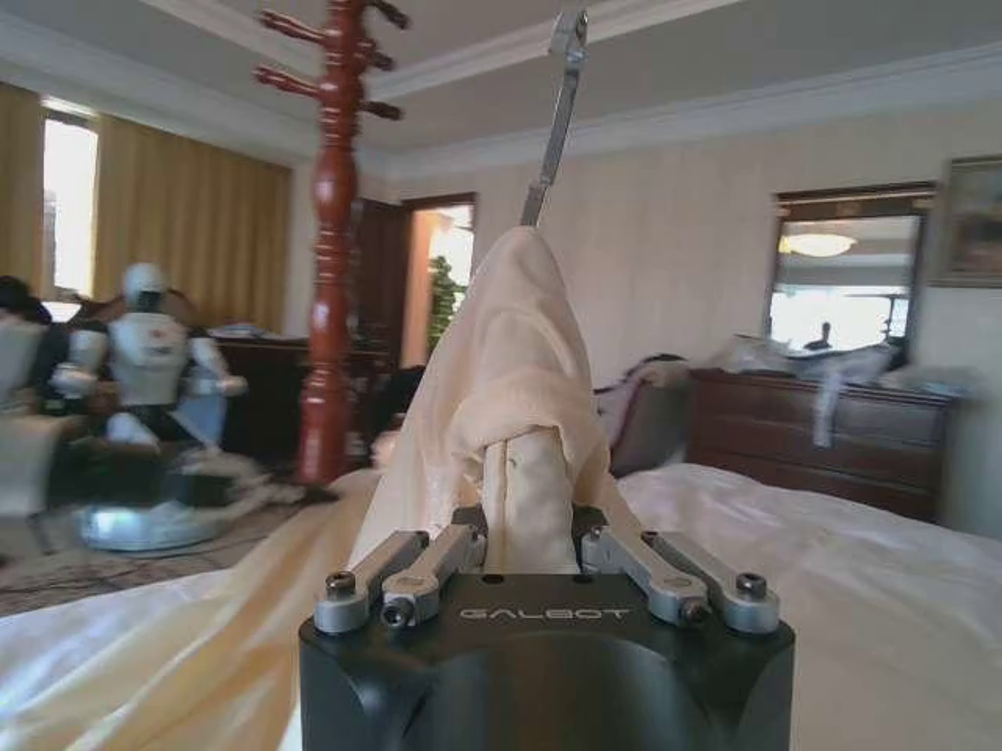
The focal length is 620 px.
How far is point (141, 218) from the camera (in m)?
4.660
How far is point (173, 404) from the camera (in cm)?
273.1
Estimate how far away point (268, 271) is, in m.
5.511
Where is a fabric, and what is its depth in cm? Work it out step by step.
Location: (190, 207)
Endpoints: (96, 216), (287, 228)
Size in pixels = √((287 - 96)² + (228 - 216)²) = 191 px
Physical size ≈ 152.7 cm
Distance = focal length · physical size / size in pixels = 620 · 152.7 / 191 = 495.7 cm
